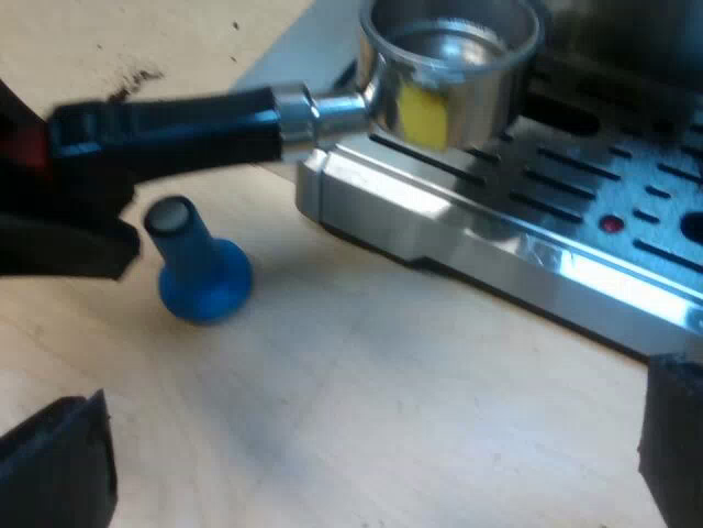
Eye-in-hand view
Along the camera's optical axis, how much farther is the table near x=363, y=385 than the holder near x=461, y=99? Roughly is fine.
about 13 centimeters
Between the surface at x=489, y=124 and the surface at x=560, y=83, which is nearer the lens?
the surface at x=489, y=124
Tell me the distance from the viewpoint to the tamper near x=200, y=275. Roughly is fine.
about 34 centimeters
